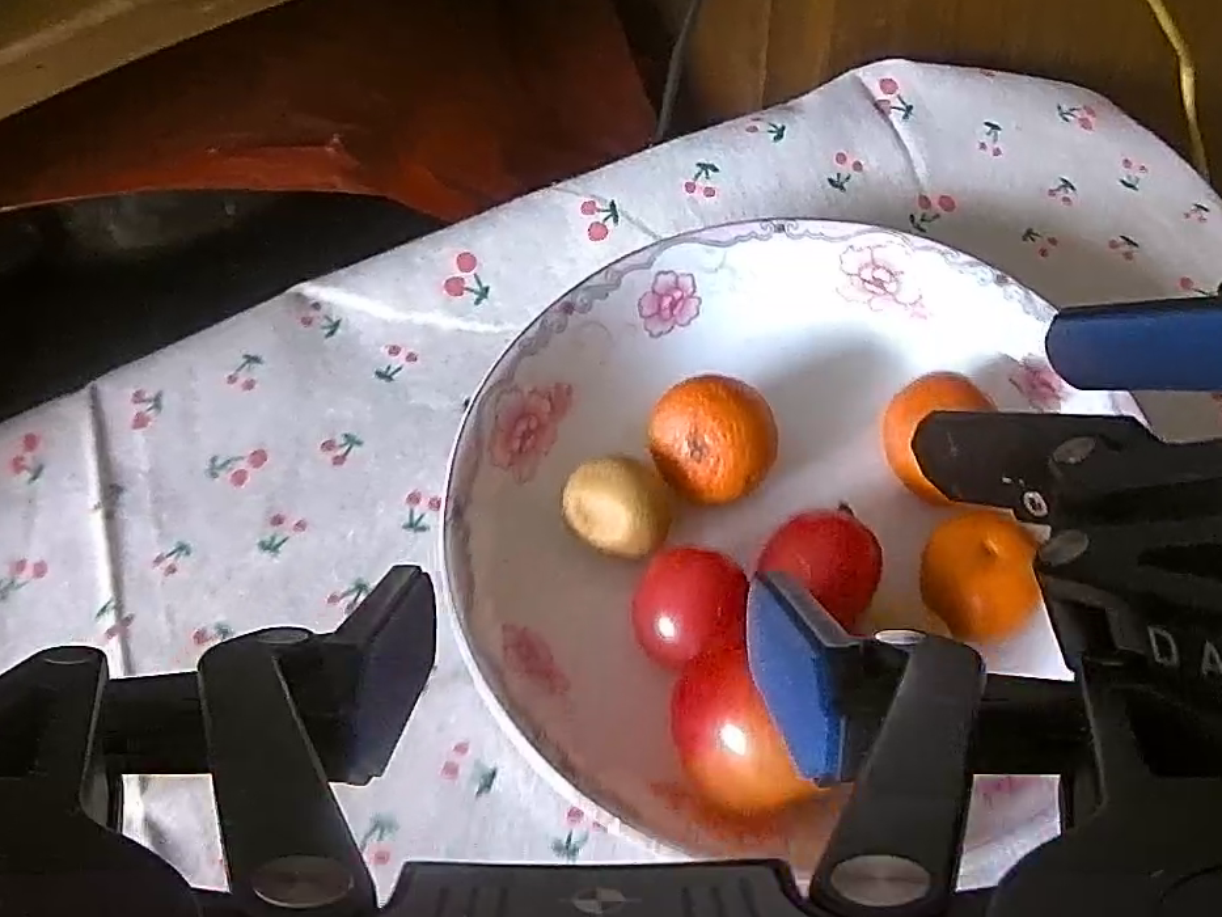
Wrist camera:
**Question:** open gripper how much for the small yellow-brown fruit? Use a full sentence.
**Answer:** For the small yellow-brown fruit, the width is 2.8 centimeters.

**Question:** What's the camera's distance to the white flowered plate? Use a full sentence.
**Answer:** The range from the camera to the white flowered plate is 28.2 centimeters.

